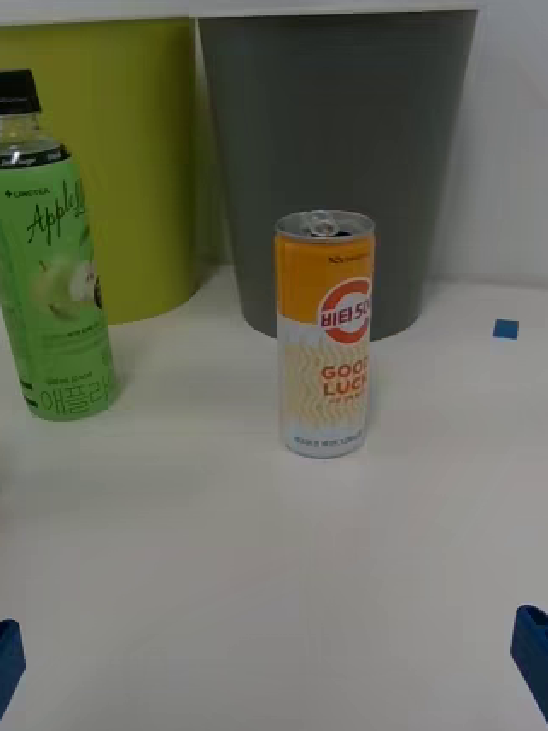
**which of pixel <209, 352> and pixel <260, 506> does the camera see from farther away**
pixel <209, 352>

**which of pixel <9, 195> and pixel <48, 128> does the camera see from farther away**
pixel <48, 128>

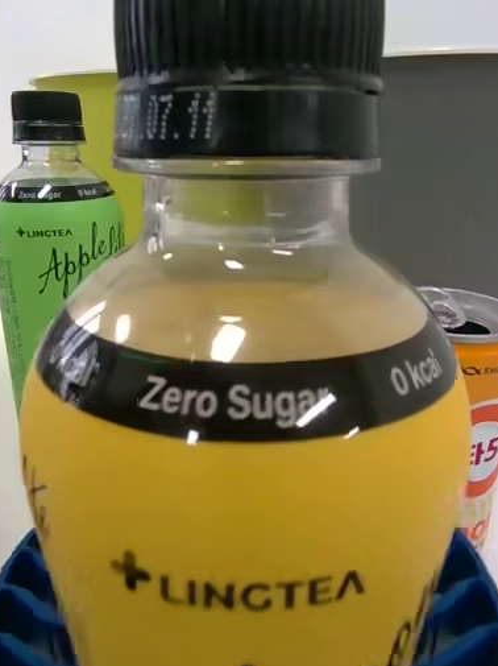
**which of pixel <444, 218> and pixel <461, 38> does the camera see from farther away**
pixel <461, 38>

**which of pixel <484, 60> and pixel <104, 121> does the camera see from farther away**
pixel <104, 121>

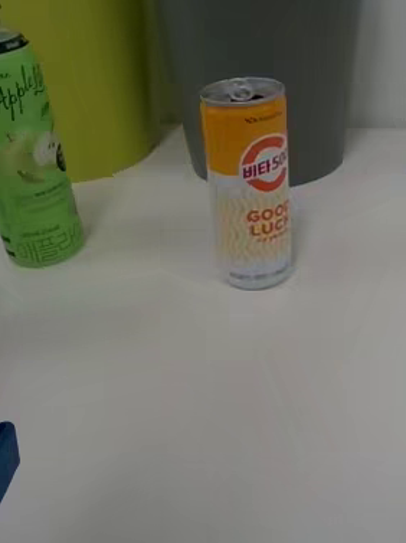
**which of pixel <269, 213> and pixel <298, 392> does the camera see from farther away**
pixel <269, 213>

**which of pixel <52, 156> and pixel <185, 440> does the camera see from farther away**
pixel <52, 156>

